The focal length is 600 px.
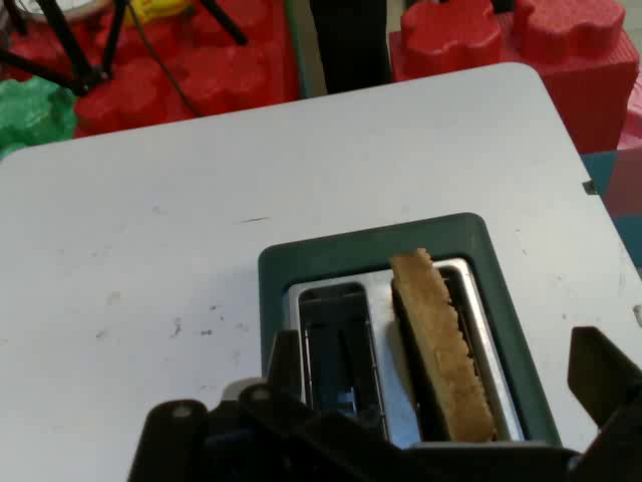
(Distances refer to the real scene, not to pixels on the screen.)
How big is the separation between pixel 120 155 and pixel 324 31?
0.473 m

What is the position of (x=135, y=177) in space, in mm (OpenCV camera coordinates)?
(-196, -67, 642)

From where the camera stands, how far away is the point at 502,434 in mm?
255

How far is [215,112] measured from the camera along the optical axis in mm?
846

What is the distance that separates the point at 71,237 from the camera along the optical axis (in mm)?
601

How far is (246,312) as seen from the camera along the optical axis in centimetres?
50.9

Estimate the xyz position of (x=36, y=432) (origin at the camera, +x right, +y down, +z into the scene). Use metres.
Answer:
(-0.220, 0.148, 0.473)

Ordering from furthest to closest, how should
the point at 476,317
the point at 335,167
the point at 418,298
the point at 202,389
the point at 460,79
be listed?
the point at 460,79
the point at 335,167
the point at 202,389
the point at 476,317
the point at 418,298

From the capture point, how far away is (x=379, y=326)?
293 millimetres

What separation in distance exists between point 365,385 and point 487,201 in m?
0.247

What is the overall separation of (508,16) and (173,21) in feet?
1.629

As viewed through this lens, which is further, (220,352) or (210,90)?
(210,90)

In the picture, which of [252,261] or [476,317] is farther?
[252,261]

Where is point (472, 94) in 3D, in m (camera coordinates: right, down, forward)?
(0.157, -0.151, 0.634)

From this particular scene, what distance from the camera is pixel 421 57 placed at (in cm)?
83.5

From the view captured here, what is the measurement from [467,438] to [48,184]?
57.5cm

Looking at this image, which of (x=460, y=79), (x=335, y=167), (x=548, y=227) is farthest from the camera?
(x=460, y=79)

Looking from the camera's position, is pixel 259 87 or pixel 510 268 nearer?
pixel 510 268

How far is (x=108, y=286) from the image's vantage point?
0.553 m

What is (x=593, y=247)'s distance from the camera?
492 millimetres

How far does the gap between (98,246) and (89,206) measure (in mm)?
60

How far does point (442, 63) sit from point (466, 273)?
59.4 centimetres

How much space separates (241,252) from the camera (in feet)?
1.810
